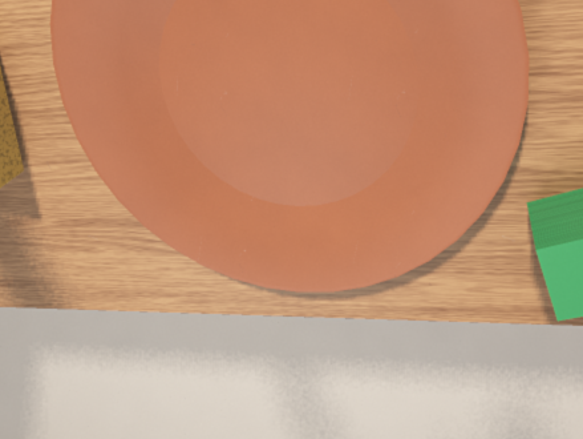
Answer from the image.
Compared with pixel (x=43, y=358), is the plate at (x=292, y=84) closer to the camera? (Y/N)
Y.

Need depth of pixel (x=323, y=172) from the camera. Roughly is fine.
37 centimeters.

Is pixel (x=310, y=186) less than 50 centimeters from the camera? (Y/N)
Y.

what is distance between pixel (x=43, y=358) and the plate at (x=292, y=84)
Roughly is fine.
185 centimeters.

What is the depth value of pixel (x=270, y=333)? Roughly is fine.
163 centimeters.

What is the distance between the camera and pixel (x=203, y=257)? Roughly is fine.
40 centimeters.

